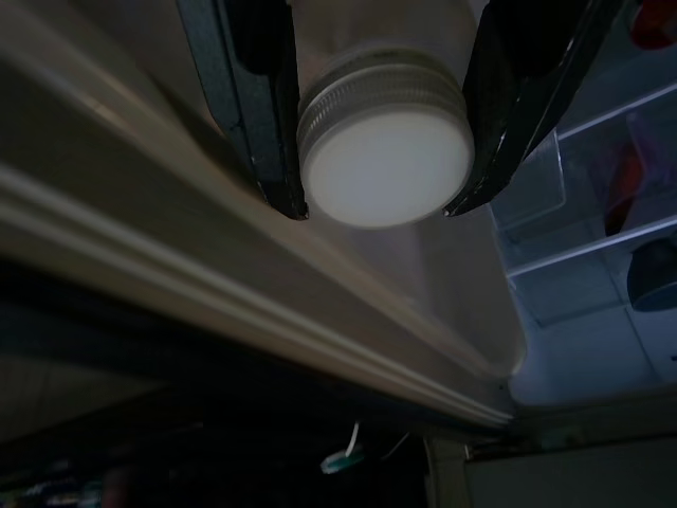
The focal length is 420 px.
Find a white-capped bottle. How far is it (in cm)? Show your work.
Location: (382, 164)
Endpoints: (299, 113), (464, 113)
Size in the image = 464 - 299 = 165 px
Physical size ~ 3.2 cm
Depth = focal length * physical size / size in the image = 420 * 3.2 / 165 = 8.1 cm
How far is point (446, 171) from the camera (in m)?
0.09
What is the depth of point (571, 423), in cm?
30.7
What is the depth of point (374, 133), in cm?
7.7
